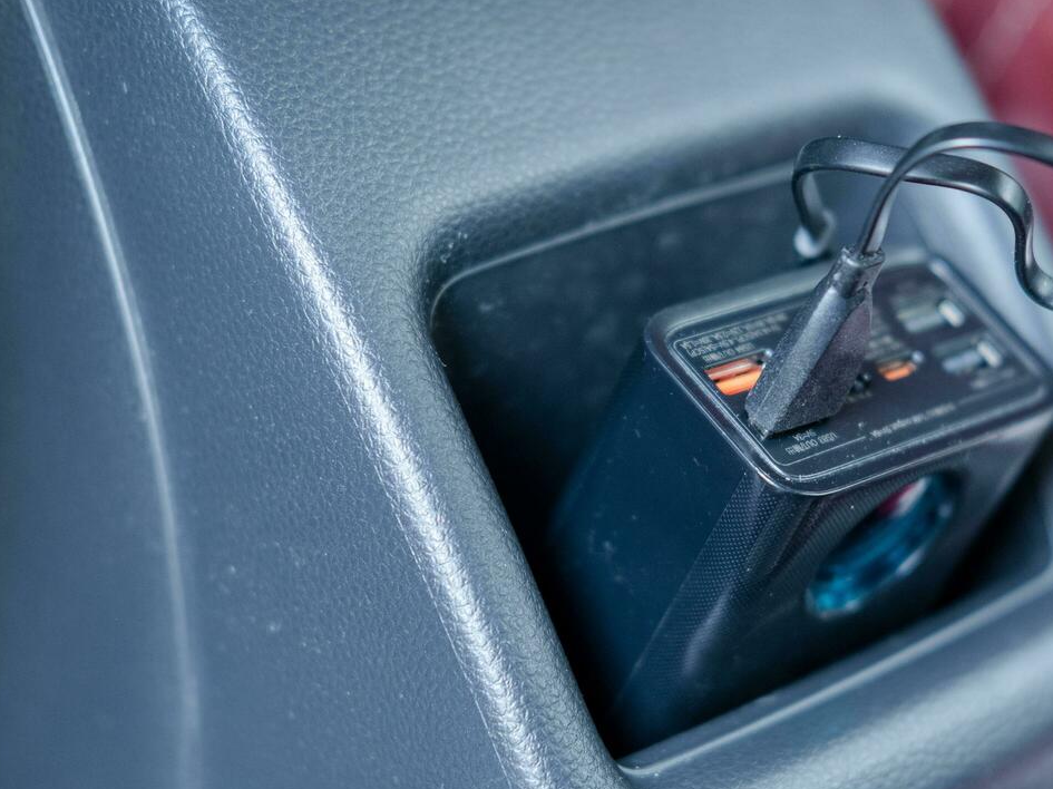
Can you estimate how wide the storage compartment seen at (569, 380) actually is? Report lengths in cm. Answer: 13.7 centimeters
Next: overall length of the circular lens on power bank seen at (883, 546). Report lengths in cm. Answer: 4.4 centimeters
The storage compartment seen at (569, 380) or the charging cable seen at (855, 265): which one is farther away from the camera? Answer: the storage compartment
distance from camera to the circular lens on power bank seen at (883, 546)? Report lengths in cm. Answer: 51.1 centimeters
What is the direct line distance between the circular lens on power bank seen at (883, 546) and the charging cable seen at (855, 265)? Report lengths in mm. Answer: 92 millimeters
